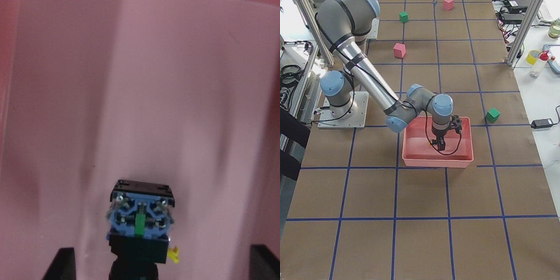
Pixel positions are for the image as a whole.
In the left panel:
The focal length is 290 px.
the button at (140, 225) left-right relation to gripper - left
